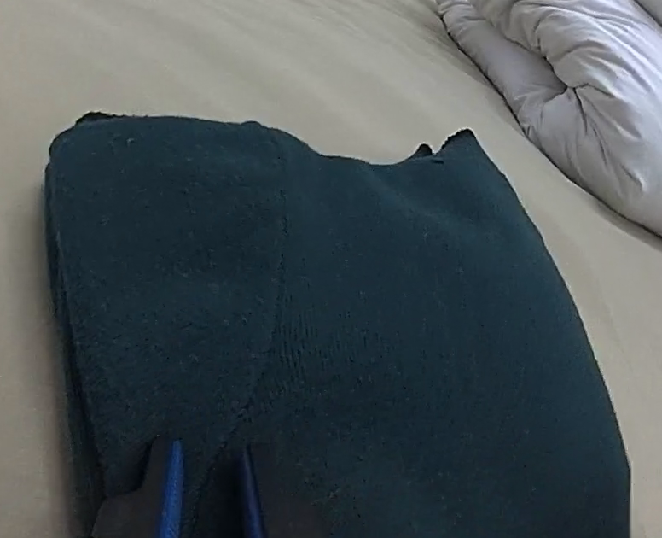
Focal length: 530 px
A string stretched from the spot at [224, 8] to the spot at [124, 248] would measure 33.1 centimeters.
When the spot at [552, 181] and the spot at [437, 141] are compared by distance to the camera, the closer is the spot at [437, 141].
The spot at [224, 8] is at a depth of 40.1 centimeters.
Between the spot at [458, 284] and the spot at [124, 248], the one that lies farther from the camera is the spot at [458, 284].
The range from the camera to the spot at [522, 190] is 46.7 centimeters.
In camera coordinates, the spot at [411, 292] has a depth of 18.9 centimeters.
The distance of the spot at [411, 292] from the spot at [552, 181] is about 45.2 centimeters.
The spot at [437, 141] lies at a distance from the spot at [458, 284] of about 24.8 centimeters.
